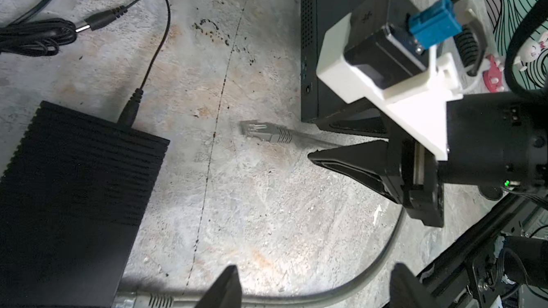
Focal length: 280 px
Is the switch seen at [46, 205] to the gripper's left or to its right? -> left
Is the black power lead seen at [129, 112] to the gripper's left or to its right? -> left
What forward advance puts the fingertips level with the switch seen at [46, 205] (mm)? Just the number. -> 48
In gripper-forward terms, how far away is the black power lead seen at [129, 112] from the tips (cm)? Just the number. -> 9.9
